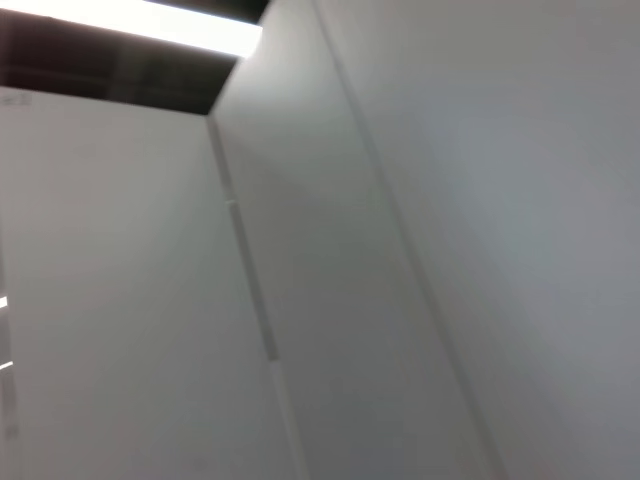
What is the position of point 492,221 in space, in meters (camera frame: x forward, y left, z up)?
(0.736, -0.201, 0.024)

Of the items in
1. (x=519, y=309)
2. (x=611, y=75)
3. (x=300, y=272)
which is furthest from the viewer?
(x=300, y=272)

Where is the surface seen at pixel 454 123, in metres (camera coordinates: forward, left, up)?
(0.767, -0.161, 0.149)

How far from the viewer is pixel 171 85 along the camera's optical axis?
2.80m

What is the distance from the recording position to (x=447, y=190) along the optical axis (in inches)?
31.00

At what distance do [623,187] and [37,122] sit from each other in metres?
0.88

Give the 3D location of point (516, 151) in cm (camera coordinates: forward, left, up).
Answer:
(70.1, -21.8, 10.4)

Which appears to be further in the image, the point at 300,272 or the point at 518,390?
the point at 300,272

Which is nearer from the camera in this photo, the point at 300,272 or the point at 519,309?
the point at 519,309

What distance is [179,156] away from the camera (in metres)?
1.10

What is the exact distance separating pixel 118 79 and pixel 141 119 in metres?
1.77

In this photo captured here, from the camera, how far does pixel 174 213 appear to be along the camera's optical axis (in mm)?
1043

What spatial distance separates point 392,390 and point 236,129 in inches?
22.84

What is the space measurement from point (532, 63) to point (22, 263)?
73.6 cm

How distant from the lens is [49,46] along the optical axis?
2.49 metres

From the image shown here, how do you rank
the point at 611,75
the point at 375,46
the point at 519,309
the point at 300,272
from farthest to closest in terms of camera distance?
the point at 300,272
the point at 375,46
the point at 519,309
the point at 611,75

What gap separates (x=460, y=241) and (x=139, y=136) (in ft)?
2.03

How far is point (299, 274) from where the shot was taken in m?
1.02

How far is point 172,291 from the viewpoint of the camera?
97.2cm

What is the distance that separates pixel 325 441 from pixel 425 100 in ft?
1.77

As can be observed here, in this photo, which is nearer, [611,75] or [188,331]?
[611,75]

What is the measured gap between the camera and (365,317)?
92.2 centimetres

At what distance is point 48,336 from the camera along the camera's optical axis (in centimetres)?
85.4
